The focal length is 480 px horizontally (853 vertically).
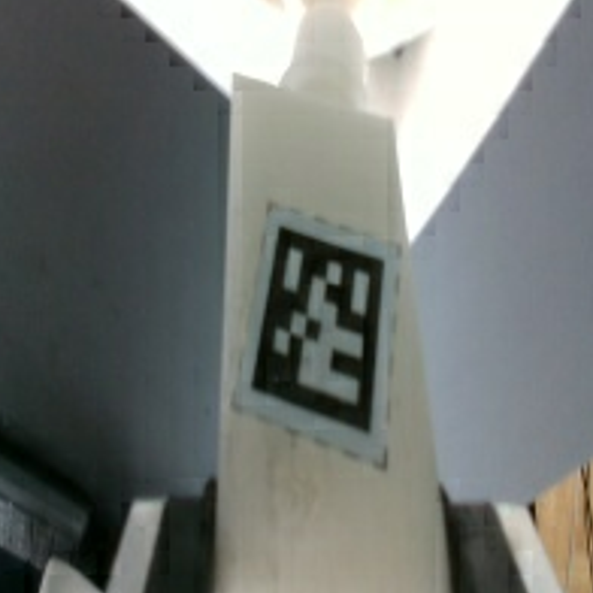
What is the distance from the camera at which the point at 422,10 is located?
0.456ft

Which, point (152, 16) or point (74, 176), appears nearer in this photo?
point (152, 16)

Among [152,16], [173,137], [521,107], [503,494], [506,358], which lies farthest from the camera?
[503,494]

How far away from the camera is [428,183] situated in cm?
16.5

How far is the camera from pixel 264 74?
0.157 m

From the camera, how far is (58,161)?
0.241m

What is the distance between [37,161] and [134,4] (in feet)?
0.401

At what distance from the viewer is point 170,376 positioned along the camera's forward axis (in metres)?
0.315

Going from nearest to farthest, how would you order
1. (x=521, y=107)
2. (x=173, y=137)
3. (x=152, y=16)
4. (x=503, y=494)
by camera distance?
(x=152, y=16) → (x=521, y=107) → (x=173, y=137) → (x=503, y=494)

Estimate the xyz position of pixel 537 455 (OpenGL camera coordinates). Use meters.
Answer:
(0.138, -0.051, -0.277)

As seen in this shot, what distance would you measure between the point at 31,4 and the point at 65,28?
1.4 cm

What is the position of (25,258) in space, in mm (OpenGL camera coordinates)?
(-161, 13, -285)

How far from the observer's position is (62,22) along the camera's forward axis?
0.201m

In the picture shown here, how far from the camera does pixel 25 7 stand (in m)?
0.201

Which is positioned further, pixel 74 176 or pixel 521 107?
pixel 74 176

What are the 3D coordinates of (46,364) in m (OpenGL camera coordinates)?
(-0.177, -0.027, -0.341)

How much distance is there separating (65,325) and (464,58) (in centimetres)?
26.8

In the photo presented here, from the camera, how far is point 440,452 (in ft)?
0.967

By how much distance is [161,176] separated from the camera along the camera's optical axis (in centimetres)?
23.2

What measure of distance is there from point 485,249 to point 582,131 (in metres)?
0.048

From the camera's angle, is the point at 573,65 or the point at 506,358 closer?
the point at 573,65

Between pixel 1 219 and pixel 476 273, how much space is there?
0.257 m

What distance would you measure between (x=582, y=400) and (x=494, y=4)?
0.542 ft
